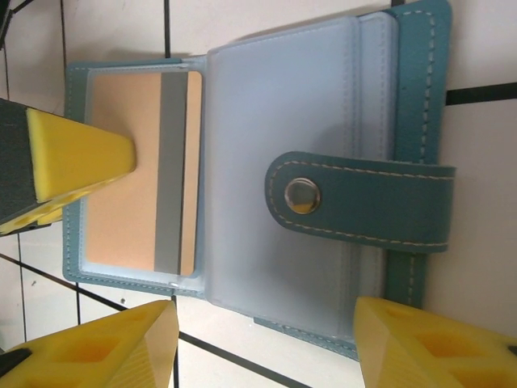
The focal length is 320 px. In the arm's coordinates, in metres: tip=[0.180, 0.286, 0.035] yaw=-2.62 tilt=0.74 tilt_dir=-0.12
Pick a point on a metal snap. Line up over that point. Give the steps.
Metal snap: at (302, 196)
Where the gripper would land: (288, 301)
Error right in the image ≈ 0.012 m
Error up in the image ≈ 0.035 m
Image right, in the arm's axes = (cos(yaw), sin(yaw)) = (cos(-2.62), sin(-2.62)) = (-0.867, -0.498)
Image up, in the arm's axes = (-sin(yaw), cos(yaw)) = (0.498, -0.867)
Move = error right × image right + error up × image up = 0.012 × (-0.867, -0.498) + 0.035 × (0.498, -0.867) = (0.007, -0.036) m
Goal = tip + move = (0.180, 0.286) + (0.007, -0.036) = (0.187, 0.250) m
Distance to move = √(0.007² + (-0.036)²) = 0.037 m
Lined up before moving (within 0.02 m)? 0.037 ≥ 0.02, so no
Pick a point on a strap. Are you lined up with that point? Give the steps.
Strap: at (388, 205)
Where the gripper would land: (288, 301)
Error right in the image ≈ 0.032 m
Error up in the image ≈ 0.032 m
Image right, in the arm's axes = (cos(yaw), sin(yaw)) = (cos(-2.62), sin(-2.62)) = (-0.867, -0.498)
Image up, in the arm's axes = (-sin(yaw), cos(yaw)) = (0.498, -0.867)
Move = error right × image right + error up × image up = 0.032 × (-0.867, -0.498) + 0.032 × (0.498, -0.867) = (-0.012, -0.044) m
Goal = tip + move = (0.180, 0.286) + (-0.012, -0.044) = (0.168, 0.242) m
Distance to move = √((-0.012)² + (-0.044)²) = 0.046 m
Lined up (within 0.02 m)? 0.046 ≥ 0.02, so no
